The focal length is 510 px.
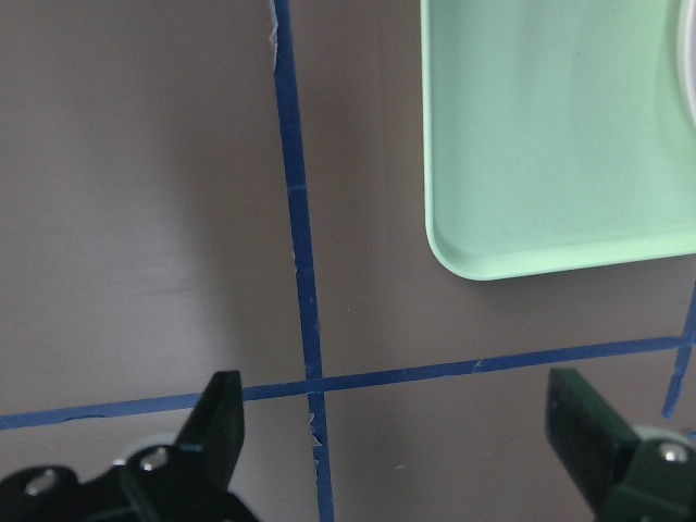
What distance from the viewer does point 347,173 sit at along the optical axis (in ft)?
0.82

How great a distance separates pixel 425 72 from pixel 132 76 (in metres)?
0.13

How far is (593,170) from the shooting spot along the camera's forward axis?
267 mm

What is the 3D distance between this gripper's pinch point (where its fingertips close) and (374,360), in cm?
14.0

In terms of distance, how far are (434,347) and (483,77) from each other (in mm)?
150

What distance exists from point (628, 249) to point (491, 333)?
0.09 m

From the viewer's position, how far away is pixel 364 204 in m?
0.26

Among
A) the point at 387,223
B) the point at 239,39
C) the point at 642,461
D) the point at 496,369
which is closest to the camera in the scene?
the point at 642,461

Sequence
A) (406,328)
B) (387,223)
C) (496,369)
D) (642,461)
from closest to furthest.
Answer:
(642,461) < (387,223) < (406,328) < (496,369)

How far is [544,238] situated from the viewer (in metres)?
0.28

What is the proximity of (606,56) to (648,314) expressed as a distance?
0.522ft

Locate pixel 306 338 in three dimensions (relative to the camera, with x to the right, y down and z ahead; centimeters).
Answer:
(-2.8, 4.5, 28.6)

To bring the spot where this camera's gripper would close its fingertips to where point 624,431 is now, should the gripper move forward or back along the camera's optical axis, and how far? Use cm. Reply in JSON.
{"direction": "back", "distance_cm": 5.0}

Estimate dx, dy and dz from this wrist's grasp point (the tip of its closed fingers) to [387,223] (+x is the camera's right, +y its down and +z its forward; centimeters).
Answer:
(0.5, -5.7, 10.5)

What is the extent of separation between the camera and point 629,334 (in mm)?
315

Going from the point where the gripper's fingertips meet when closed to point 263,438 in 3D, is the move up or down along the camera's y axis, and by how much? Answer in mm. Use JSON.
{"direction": "down", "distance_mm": 71}

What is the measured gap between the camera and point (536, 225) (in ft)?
0.90

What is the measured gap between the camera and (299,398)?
0.988 feet

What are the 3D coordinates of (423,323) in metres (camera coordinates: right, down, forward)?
(0.038, 0.037, 0.292)

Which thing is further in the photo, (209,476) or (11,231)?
(11,231)

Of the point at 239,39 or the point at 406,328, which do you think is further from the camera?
the point at 406,328

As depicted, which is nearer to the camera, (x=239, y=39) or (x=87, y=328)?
(x=239, y=39)

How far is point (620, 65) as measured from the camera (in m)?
0.25

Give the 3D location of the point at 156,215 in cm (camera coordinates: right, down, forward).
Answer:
(-9.8, -2.1, 24.7)

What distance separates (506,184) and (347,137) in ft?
0.28

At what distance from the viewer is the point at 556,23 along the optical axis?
0.773 ft

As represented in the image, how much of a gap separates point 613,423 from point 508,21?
0.621 ft
